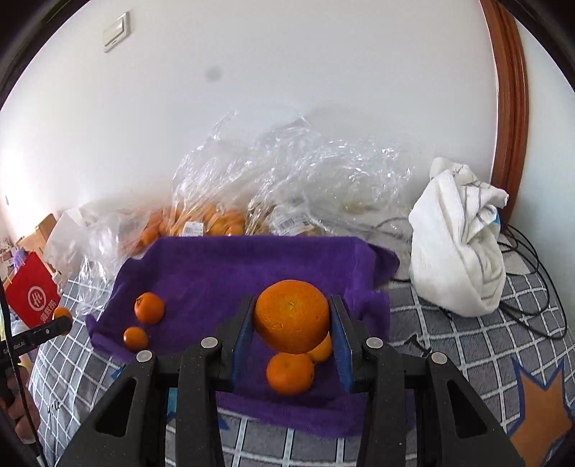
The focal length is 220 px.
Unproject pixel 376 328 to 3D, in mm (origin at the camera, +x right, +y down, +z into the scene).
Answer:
(74, 73, 174)

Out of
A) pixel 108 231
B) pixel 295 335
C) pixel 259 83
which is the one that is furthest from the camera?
pixel 108 231

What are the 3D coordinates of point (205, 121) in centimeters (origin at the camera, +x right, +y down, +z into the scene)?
(-16.1, -23.0, 34.6)

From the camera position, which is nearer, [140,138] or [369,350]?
[369,350]

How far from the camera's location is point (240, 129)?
0.351m

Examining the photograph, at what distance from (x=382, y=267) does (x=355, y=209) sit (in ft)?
0.387

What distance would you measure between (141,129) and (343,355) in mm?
530

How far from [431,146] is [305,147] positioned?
0.244 metres

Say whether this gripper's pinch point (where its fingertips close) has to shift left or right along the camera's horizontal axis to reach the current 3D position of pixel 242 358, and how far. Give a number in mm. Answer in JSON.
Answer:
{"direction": "left", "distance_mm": 20}

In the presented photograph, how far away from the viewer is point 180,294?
273 millimetres

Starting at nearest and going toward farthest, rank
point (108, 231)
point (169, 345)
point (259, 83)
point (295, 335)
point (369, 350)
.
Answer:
point (369, 350), point (295, 335), point (169, 345), point (259, 83), point (108, 231)

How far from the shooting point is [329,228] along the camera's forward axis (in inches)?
11.76

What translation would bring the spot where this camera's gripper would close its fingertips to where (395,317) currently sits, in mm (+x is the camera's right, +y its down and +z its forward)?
(109, 40, 77)

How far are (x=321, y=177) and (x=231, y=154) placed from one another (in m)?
0.155

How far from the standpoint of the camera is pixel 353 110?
12.43 inches

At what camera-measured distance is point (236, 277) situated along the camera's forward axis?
287mm

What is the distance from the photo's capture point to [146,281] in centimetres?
29.1

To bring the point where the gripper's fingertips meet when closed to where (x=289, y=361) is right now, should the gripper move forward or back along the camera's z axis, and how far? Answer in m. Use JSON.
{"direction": "forward", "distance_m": 0.034}

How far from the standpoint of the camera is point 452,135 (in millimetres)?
304

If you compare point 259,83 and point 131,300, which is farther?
point 259,83

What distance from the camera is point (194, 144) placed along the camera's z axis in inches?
14.69

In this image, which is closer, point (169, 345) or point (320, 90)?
point (169, 345)

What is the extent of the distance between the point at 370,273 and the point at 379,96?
0.297 m

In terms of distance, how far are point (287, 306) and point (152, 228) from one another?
0.405 m

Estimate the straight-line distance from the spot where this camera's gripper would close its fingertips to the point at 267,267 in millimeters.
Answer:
167

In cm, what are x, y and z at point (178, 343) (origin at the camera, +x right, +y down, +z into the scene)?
(-13.1, 11.4, 21.4)

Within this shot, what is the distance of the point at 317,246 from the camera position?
0.277 meters
